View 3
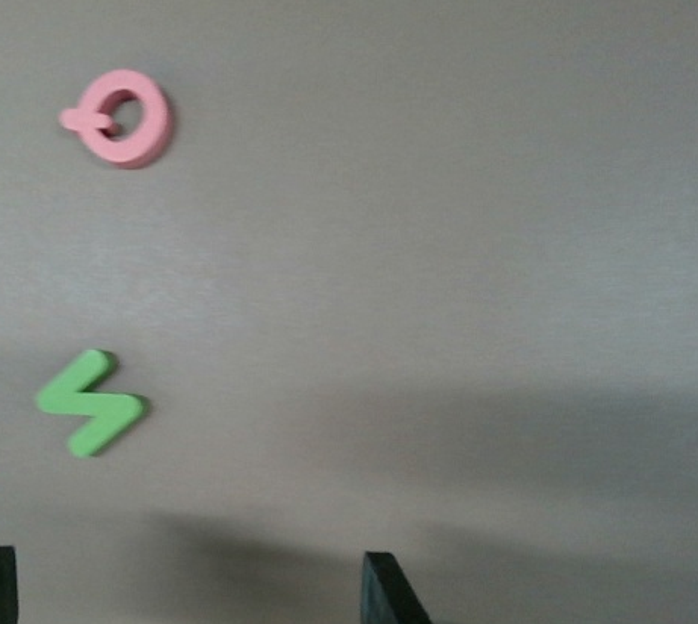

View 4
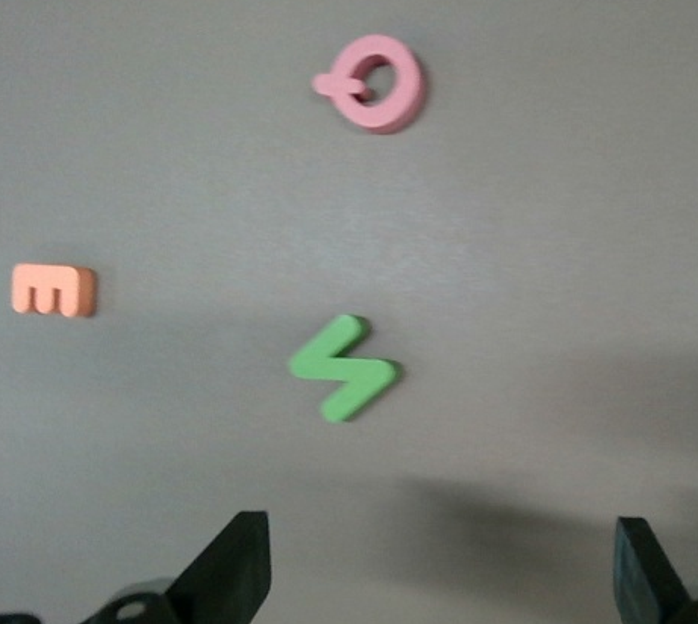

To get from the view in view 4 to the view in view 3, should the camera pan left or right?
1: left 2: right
2
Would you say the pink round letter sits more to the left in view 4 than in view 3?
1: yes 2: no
2
